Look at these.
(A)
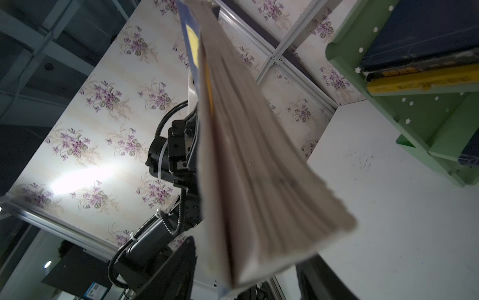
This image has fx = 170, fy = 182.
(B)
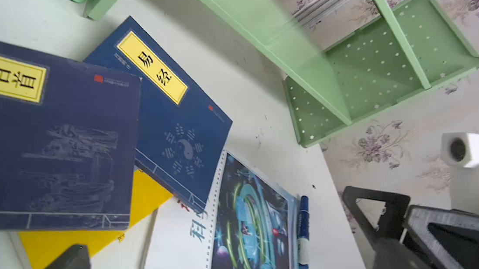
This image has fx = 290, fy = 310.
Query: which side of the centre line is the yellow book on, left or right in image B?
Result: left
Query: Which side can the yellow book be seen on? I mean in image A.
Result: right
